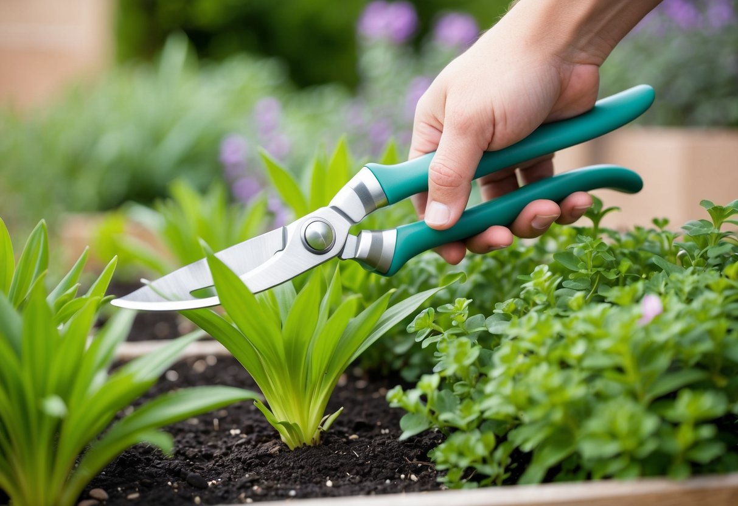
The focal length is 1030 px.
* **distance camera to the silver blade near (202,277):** 40.6 cm
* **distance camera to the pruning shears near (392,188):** 42.9 cm
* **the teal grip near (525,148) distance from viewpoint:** 44.2 cm
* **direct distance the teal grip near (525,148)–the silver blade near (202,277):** 14.8 cm
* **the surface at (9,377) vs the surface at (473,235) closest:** the surface at (9,377)
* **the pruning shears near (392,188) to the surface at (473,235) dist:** 4.3 cm
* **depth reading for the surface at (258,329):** 38.9 cm
